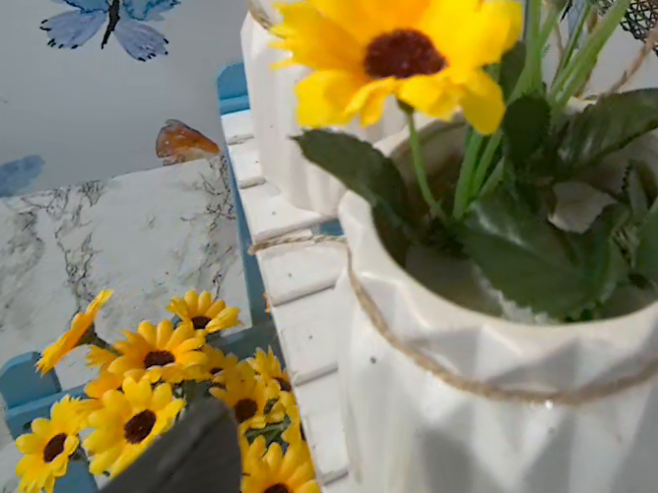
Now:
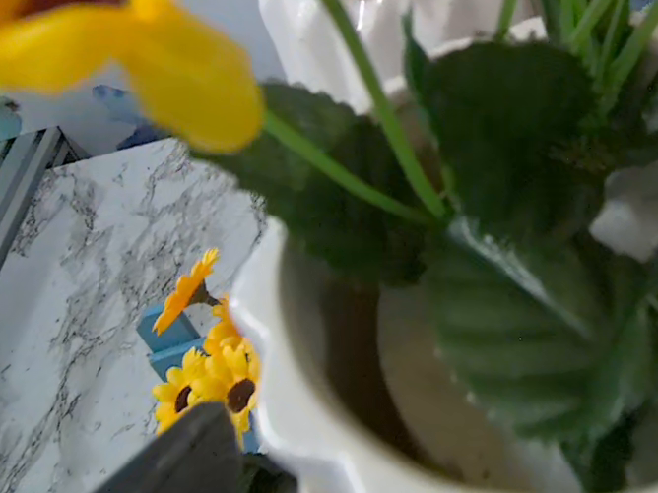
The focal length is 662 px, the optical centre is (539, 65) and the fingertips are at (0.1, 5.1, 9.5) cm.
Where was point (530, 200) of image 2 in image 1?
[516, 199]
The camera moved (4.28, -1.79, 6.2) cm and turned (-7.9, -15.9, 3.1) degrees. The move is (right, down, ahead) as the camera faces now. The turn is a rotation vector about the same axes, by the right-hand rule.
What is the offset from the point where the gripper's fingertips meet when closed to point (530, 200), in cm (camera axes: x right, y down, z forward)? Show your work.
In image 1: (516, 199)
Lens distortion: small
With the camera's turn undone = (516, 199) rotated by (7.9, 15.9, -3.1) degrees = (707, 104)
Disparity in x = 707 - 530 = 177 px
Pixels from centre = 707 - 539 = 168 px
Depth = (focal length * move right - pixels from centre * move ahead) / disparity = (662 * 4.28 - 168 * 6.2) / 177 = (2833.36 - 1041.6) / 177 = 1791.76 / 177 = 10.1 cm
Right of the camera: about -0.1 cm
Down from the camera: about 1.9 cm
From the fingertips = (right, down, depth) - fingertips = (-0.1, 1.9, 10.1) - (0.1, 5.1, 9.5) = (-0.2, -3.2, 0.6) cm
If I closed now, would that point be between the fingertips? no
